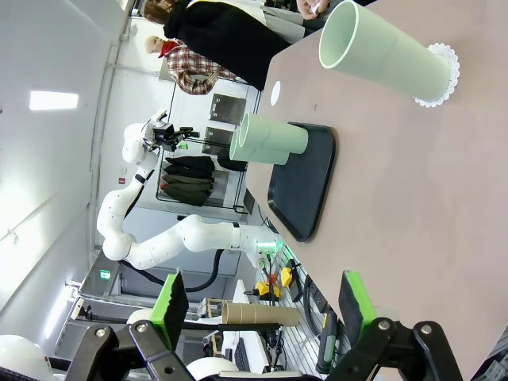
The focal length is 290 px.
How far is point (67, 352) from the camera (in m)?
2.481
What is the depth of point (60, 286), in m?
3.074
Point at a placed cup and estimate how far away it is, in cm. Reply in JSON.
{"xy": [262, 132], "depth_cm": 65.0}
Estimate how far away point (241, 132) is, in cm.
71.4
